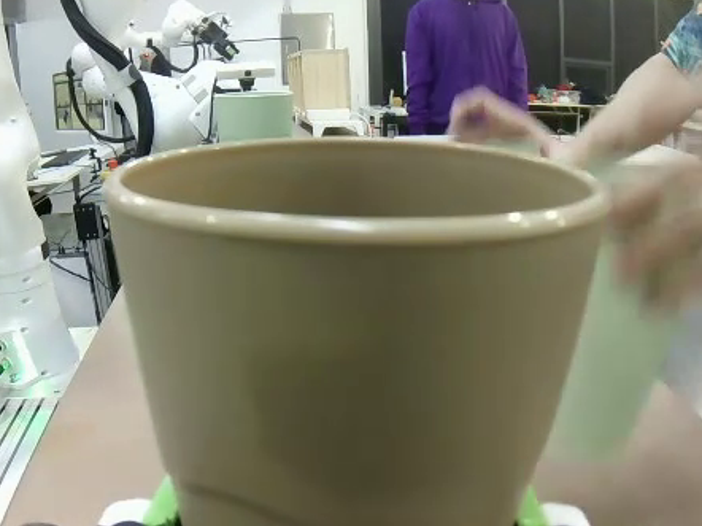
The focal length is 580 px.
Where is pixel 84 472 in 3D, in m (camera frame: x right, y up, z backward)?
(-0.214, -0.171, -0.402)

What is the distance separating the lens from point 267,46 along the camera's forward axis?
5618mm

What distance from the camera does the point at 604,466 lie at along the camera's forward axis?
1.321 ft

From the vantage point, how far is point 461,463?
0.246 ft

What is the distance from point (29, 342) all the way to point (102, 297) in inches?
70.92

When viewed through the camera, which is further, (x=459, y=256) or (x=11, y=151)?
(x=11, y=151)

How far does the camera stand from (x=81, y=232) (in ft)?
7.420

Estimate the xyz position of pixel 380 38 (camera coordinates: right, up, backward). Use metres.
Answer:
(0.341, 2.408, -5.772)

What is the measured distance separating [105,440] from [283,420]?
44.6 centimetres

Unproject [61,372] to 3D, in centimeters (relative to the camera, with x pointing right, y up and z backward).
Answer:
(-45.1, -17.1, -79.1)

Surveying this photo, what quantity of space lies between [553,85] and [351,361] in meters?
6.839

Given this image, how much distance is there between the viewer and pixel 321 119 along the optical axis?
222.9 centimetres

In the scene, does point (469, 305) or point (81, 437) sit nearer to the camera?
point (469, 305)

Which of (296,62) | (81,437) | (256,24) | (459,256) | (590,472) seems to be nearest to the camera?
(459,256)

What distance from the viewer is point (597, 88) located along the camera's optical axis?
20.182 ft

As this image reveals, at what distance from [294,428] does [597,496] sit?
39.0 cm

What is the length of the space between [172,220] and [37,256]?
2.709 feet

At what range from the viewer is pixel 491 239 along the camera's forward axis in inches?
2.43

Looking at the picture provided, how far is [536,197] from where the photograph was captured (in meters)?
0.105

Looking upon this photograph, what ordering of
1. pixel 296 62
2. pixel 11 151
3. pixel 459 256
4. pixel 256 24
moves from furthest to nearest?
pixel 256 24 → pixel 296 62 → pixel 11 151 → pixel 459 256

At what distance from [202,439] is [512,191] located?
2.94 inches

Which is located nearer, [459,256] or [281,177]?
[459,256]

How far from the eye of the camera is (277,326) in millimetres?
64
